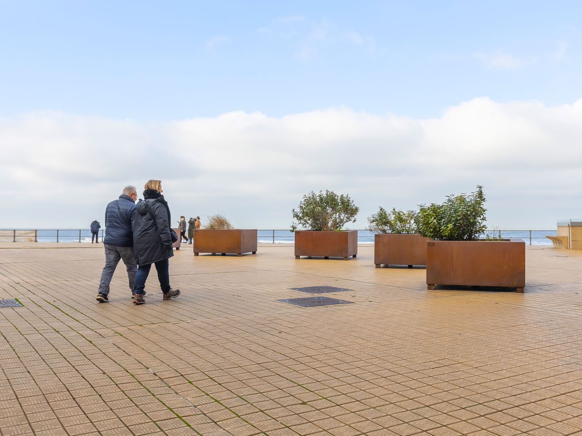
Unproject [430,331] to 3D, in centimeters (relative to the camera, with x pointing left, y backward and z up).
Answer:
(-151, -607, -123)

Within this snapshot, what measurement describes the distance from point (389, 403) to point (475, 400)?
60 centimetres

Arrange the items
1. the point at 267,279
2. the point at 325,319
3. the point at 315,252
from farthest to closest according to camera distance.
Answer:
the point at 315,252, the point at 267,279, the point at 325,319

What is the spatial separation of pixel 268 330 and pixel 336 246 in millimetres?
11476

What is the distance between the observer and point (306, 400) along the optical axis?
3831 mm

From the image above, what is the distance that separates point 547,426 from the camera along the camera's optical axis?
10.9 feet

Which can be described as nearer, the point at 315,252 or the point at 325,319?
the point at 325,319

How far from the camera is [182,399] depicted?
12.6 ft

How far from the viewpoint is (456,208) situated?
33.1 feet

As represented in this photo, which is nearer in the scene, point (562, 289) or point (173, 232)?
point (173, 232)

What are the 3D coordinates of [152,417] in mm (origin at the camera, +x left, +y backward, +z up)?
(849, -3490, -1229)

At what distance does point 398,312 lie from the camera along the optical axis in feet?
23.9

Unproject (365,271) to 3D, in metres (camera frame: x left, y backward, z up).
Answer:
(-1.79, -13.55, -1.28)

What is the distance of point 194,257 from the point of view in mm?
19082

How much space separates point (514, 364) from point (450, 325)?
67.0 inches

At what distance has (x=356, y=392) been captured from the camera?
13.1 ft

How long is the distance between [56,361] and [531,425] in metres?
3.70

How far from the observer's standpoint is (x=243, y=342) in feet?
18.3

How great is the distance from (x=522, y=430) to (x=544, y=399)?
2.25 feet

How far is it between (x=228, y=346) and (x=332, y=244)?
12.3 meters

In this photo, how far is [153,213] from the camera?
8.20 metres

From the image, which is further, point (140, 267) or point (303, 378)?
point (140, 267)

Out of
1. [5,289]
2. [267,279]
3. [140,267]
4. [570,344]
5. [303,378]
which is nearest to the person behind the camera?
[303,378]
